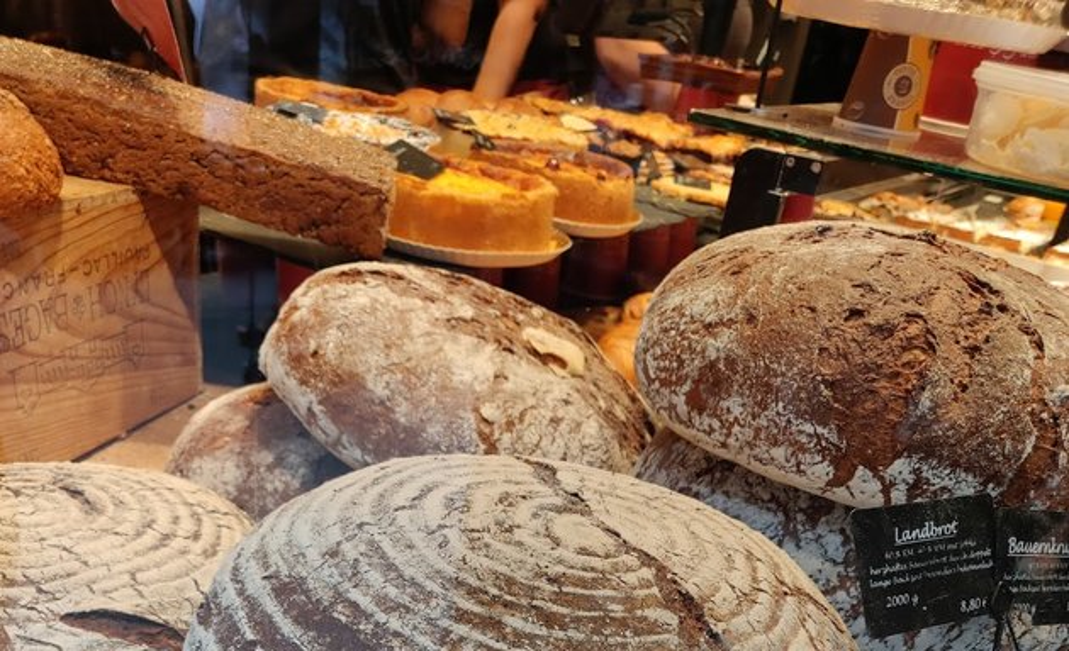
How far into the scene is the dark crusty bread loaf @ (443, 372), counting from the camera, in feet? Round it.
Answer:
4 ft
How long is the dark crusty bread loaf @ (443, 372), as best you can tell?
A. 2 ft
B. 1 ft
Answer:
B
